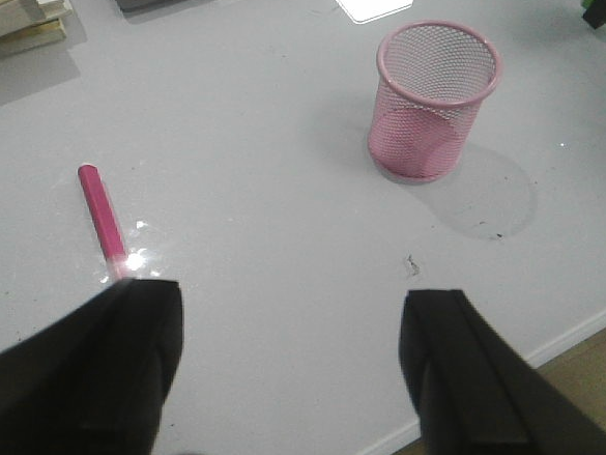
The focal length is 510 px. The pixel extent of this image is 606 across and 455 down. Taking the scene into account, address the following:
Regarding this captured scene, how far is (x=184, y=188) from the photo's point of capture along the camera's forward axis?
0.429 metres

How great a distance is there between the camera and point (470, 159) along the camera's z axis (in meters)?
0.442

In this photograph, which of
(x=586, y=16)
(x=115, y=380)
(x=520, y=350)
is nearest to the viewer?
(x=115, y=380)

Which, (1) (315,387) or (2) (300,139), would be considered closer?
(1) (315,387)

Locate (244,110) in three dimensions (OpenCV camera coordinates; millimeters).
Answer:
(-54, -110, 471)

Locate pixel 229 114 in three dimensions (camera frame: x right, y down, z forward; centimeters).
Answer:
(-6.9, -10.5, 46.9)

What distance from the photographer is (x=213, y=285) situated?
386 millimetres

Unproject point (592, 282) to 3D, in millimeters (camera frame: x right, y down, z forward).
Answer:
(216, 41, 387)

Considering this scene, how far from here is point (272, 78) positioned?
492 mm

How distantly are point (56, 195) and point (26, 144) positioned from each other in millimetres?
68

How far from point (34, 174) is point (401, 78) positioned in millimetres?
322

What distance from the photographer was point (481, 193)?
425mm

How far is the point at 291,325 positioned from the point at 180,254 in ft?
0.343

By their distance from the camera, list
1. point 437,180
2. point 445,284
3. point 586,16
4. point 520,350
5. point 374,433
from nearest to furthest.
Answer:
1. point 374,433
2. point 520,350
3. point 445,284
4. point 437,180
5. point 586,16

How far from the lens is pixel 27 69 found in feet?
1.635

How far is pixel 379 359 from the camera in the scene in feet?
1.179

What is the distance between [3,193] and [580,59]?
549mm

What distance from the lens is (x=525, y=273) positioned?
39.0 centimetres

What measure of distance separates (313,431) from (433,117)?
0.227 meters

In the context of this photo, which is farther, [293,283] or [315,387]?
[293,283]

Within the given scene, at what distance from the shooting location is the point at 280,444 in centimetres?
33.4

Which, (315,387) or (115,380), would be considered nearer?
(115,380)
